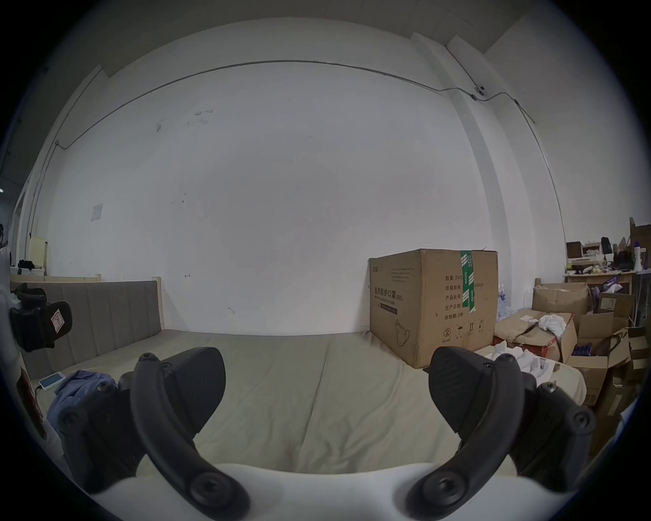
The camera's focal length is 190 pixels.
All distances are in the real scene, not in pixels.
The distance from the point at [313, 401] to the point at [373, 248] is 98.9 centimetres.
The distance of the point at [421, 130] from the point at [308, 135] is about 104.1 centimetres.
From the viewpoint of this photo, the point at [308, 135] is 124.2 centimetres away.
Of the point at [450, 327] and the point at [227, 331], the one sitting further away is the point at [227, 331].
